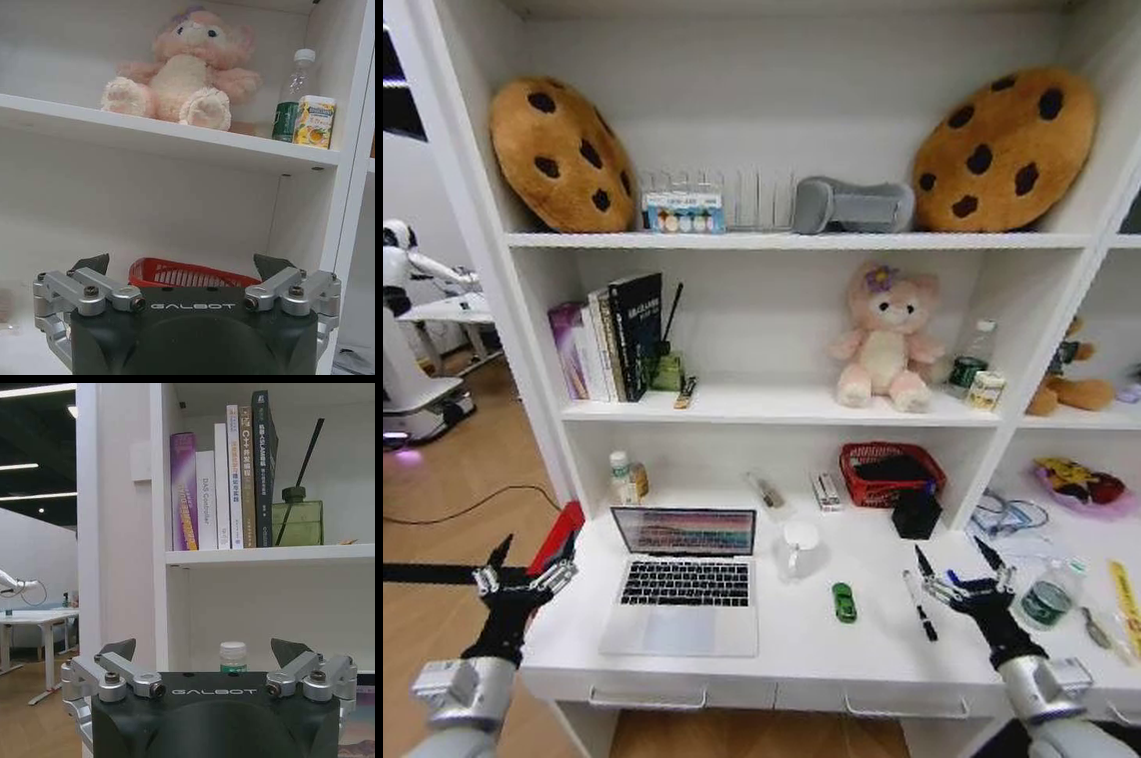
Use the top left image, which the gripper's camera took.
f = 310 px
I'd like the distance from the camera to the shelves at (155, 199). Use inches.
25.1 inches
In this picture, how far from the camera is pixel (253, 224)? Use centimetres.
64.1 centimetres
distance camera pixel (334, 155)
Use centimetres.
40.6 centimetres
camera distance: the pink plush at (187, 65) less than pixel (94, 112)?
no
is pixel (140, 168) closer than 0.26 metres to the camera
no
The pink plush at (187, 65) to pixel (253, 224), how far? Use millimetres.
337 millimetres
